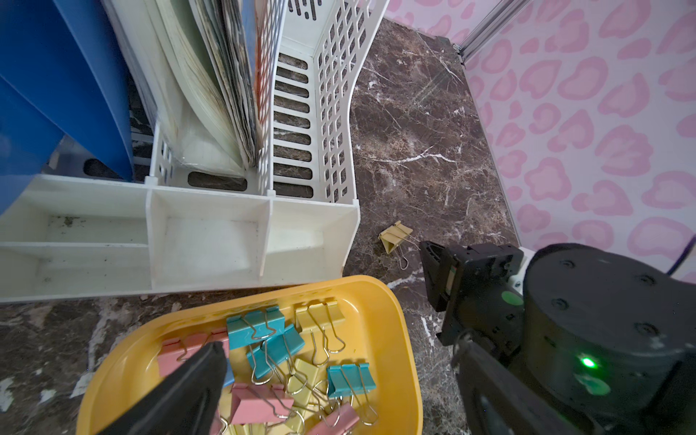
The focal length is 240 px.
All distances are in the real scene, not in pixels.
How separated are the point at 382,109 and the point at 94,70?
37.0 centimetres

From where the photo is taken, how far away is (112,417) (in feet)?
0.523

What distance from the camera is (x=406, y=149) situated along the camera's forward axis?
41.7 cm

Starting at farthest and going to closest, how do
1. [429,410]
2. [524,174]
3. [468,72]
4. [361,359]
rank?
[468,72]
[524,174]
[429,410]
[361,359]

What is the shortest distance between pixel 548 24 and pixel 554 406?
696mm

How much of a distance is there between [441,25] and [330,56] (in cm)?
41.9

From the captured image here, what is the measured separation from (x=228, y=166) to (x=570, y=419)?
30.6 centimetres

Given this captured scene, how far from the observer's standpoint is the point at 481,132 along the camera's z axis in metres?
0.543

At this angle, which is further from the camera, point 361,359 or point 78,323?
point 361,359

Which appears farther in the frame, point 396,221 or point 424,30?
point 424,30

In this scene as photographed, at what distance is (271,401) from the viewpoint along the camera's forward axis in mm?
205

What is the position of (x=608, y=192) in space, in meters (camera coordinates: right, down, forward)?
(0.505, -0.043, 0.455)

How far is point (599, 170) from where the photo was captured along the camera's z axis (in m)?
0.463

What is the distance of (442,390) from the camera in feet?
1.057

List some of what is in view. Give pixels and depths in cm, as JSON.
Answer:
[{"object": "shallow yellow-orange plastic storage box", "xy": [399, 323], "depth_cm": 24.9}, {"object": "cream slotted plastic file organiser", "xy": [211, 240], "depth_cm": 22.6}]

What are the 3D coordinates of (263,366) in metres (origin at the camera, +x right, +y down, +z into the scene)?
(-0.069, 0.128, 0.222)

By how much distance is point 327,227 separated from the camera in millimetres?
287

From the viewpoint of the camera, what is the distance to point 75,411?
0.591ft
